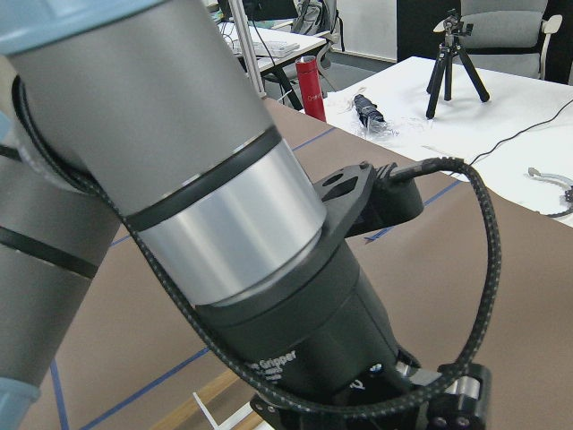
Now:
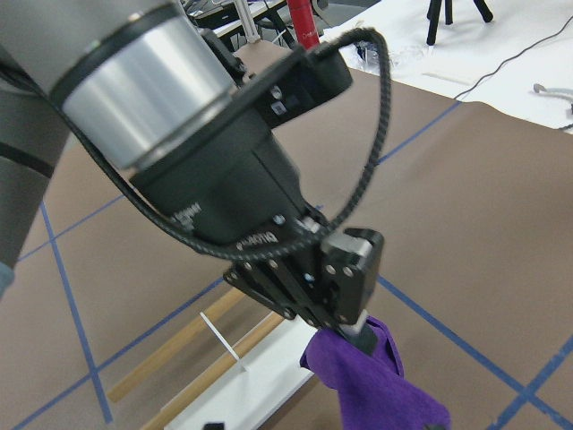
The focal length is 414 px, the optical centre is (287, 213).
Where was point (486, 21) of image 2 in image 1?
[483, 100]
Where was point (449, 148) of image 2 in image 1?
[449, 227]
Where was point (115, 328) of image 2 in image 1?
[95, 390]
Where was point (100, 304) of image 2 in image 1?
[82, 361]
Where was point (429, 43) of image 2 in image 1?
[428, 116]
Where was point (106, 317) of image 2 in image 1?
[87, 377]
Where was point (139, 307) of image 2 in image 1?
[122, 369]
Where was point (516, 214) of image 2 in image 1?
[514, 304]
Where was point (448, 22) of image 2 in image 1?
[446, 98]
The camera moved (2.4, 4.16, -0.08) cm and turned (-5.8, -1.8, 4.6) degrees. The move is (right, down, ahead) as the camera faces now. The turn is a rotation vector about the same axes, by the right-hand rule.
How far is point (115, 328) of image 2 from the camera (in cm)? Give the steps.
In image 1: (95, 390)
Lens distortion: small
Corrected for the turn = (95, 390) rotated by (5.8, 1.8, -4.6) degrees = (130, 354)
Disparity in y = 354 - 328 = 26 px
Pixels from centre = 354 - 213 = 141 px
Depth = (focal length * move down - pixels from centre * move ahead) / disparity = (414 * 4.16 - 141 * (-0.08)) / 26 = (1722.24 - (-11.28)) / 26 = 1733.52 / 26 = 66.7 cm
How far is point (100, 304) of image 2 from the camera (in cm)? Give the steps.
In image 1: (82, 361)
Lens distortion: small
Corrected for the turn = (82, 361) rotated by (5.8, 1.8, -4.6) degrees = (114, 328)
Disparity in y = 328 - 304 = 24 px
Pixels from centre = 328 - 213 = 115 px
Depth = (focal length * move down - pixels from centre * move ahead) / disparity = (414 * 4.16 - 115 * (-0.08)) / 24 = (1722.24 - (-9.2)) / 24 = 1731.44 / 24 = 72.1 cm
